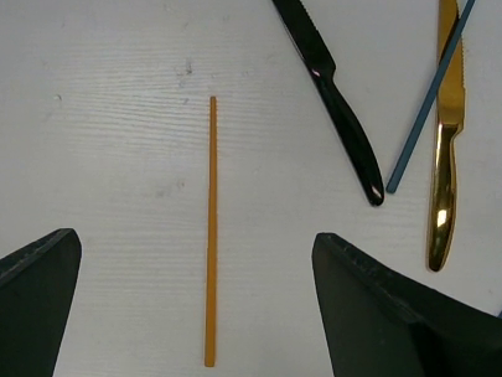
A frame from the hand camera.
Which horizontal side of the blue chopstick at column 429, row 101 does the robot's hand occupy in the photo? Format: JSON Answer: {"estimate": "left"}
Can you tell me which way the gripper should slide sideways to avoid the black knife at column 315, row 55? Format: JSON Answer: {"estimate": "left"}
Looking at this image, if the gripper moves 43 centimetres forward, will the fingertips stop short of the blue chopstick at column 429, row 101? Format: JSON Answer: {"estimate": false}
